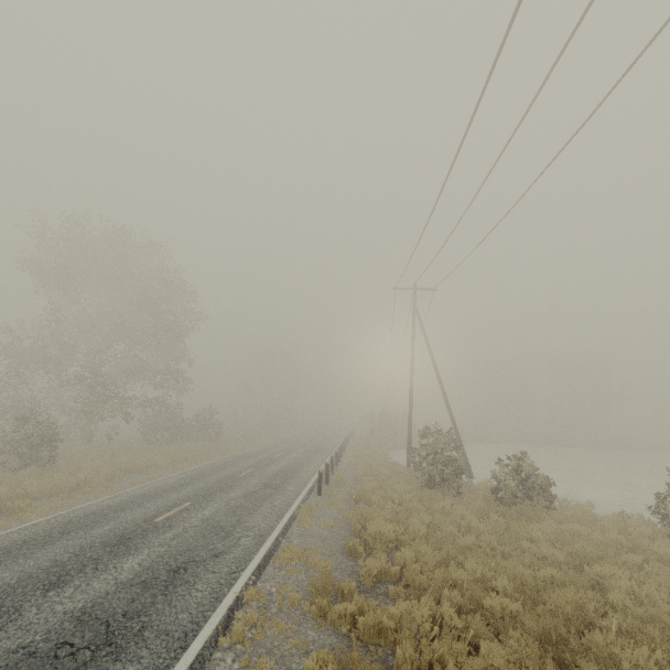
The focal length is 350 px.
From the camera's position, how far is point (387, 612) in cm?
658

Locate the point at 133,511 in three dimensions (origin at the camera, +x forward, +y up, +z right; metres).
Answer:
(11.35, -5.73, -6.51)

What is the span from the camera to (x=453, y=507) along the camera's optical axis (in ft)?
43.8

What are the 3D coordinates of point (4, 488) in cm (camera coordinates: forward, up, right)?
(1319, -583, -1247)

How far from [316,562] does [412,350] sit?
54.0 feet

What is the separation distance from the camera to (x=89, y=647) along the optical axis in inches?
200

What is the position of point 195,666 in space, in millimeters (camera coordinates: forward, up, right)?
(4971, -4667, -1966)

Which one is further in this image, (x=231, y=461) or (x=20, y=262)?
(x=20, y=262)

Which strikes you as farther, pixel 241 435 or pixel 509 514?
pixel 241 435

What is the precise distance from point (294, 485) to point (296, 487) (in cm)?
41

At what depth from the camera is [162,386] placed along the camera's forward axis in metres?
30.0

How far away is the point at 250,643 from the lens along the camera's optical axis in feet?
18.6

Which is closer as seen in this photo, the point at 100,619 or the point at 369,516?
the point at 100,619

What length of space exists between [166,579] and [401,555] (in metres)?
5.21

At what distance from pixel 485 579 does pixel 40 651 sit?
26.3 feet

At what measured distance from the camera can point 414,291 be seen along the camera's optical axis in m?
24.2

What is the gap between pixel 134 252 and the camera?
2972 centimetres

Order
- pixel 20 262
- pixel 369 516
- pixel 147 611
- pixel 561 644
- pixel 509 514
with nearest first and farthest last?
1. pixel 561 644
2. pixel 147 611
3. pixel 369 516
4. pixel 509 514
5. pixel 20 262

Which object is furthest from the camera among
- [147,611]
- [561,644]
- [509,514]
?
[509,514]

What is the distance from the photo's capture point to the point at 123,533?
937cm

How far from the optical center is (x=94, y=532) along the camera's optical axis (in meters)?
9.42
